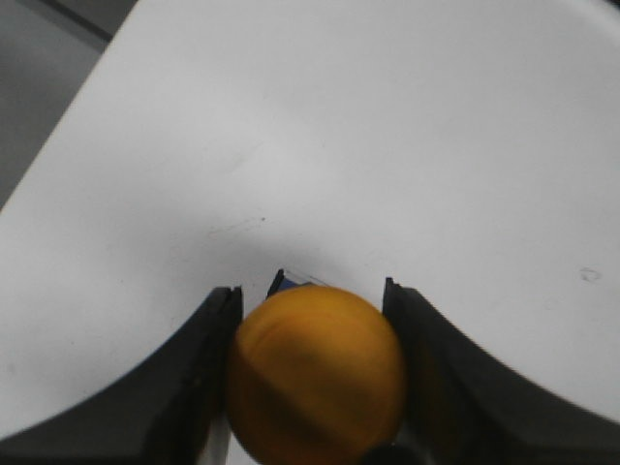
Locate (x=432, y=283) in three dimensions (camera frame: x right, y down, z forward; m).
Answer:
(0.055, 0.033, 0.215)

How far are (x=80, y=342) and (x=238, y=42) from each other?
14.3 cm

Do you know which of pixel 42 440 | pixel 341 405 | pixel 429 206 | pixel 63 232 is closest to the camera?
pixel 42 440

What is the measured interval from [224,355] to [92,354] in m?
0.119

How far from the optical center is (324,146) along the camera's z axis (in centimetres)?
21.3

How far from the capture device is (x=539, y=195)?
0.738 ft

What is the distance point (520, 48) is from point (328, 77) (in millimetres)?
95

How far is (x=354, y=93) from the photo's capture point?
0.217 meters

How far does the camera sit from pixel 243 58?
0.211m

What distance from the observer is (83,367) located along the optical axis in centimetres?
19.3

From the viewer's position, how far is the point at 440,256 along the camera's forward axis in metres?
0.216

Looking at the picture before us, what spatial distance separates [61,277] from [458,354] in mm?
166

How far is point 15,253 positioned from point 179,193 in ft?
0.223

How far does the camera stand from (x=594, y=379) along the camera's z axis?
221 millimetres

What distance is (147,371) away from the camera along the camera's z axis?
0.264 feet

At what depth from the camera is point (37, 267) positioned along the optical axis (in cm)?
19.3

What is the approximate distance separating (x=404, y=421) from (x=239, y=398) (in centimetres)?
3.6

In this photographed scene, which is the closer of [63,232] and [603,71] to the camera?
[63,232]

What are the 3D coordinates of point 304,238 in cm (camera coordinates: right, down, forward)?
(-0.3, 1.2, 20.9)

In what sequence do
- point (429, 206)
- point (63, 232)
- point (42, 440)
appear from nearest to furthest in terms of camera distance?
1. point (42, 440)
2. point (63, 232)
3. point (429, 206)

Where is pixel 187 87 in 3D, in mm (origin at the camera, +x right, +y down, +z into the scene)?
(-54, -54, 207)

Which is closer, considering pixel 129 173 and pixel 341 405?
pixel 341 405
